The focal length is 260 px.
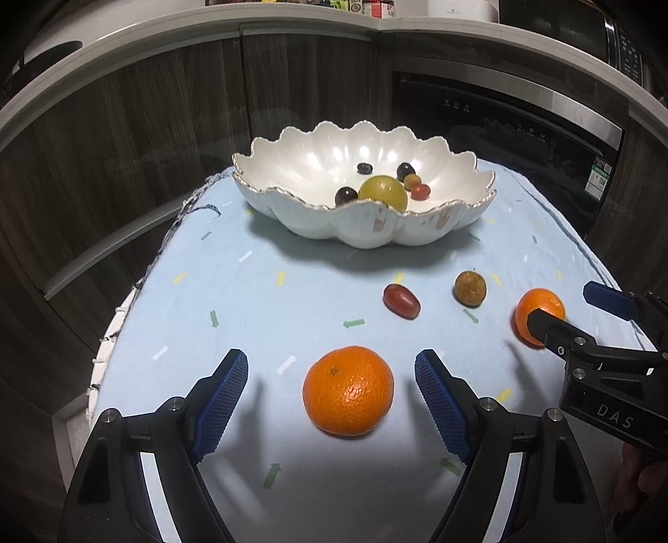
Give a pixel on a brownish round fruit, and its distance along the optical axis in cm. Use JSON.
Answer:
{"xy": [471, 288], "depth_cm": 17.2}

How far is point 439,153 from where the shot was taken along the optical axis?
299 millimetres

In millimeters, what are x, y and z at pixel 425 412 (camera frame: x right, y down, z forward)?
(55, 74, 127)

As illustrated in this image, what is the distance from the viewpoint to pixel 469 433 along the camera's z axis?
6.0 cm

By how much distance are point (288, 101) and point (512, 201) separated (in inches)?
19.13

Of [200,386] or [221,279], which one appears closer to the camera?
[200,386]

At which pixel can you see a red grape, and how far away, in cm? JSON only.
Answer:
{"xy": [402, 301], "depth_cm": 17.3}

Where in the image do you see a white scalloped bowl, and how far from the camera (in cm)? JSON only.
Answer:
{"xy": [421, 226], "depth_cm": 17.4}

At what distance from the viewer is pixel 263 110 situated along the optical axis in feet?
1.433

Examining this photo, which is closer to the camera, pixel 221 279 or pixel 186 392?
pixel 186 392

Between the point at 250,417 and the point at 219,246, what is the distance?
6.65 inches

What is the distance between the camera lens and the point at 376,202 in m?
0.149

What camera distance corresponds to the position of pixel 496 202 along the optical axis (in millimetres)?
301

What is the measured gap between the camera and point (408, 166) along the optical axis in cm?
30.6

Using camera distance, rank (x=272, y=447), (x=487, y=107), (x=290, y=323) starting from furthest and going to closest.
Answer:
(x=487, y=107), (x=290, y=323), (x=272, y=447)

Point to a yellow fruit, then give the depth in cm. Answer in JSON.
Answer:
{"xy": [382, 191], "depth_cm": 21.6}

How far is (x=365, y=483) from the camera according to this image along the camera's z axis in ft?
0.331

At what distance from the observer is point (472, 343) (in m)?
0.157

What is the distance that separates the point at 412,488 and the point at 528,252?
26.3 centimetres

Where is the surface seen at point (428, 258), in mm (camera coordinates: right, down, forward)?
(89, -23, 219)

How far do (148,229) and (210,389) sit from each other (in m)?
0.502

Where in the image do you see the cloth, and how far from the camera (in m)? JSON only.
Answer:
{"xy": [259, 293], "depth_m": 0.194}
